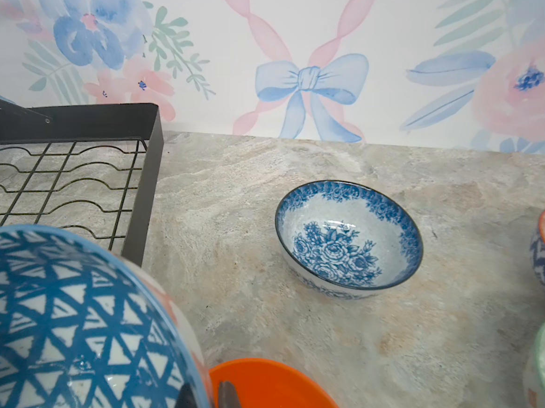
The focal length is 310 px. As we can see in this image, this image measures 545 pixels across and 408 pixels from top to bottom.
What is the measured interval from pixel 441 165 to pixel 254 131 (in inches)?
9.93

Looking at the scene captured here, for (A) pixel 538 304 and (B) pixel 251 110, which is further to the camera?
(B) pixel 251 110

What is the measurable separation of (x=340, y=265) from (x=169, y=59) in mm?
344

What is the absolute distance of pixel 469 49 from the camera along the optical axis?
434 mm

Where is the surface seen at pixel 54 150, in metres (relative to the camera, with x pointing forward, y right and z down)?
(0.380, -0.297, -0.069)

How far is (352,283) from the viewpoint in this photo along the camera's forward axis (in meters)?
0.30

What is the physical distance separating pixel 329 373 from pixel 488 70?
39.4cm

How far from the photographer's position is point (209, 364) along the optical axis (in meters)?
0.24

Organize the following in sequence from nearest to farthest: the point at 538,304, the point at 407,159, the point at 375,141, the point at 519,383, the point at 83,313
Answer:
the point at 83,313, the point at 519,383, the point at 538,304, the point at 407,159, the point at 375,141

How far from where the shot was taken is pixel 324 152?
46.7cm

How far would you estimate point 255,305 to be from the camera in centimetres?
28.6

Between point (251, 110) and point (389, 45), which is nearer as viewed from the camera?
point (389, 45)

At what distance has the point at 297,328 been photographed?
27.7cm

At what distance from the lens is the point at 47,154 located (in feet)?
1.21

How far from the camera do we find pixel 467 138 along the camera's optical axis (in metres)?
0.50

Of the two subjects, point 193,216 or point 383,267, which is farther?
point 193,216

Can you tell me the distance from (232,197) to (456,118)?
321mm

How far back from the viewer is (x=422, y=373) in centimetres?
26.5

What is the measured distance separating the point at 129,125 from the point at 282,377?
350mm

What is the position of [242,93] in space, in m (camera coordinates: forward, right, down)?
(0.463, -0.049, -0.150)

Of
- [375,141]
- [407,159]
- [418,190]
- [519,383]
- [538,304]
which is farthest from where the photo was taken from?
[375,141]

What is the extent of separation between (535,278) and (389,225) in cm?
14.6

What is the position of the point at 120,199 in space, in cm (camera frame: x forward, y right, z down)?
(32.7, -17.2, -0.5)
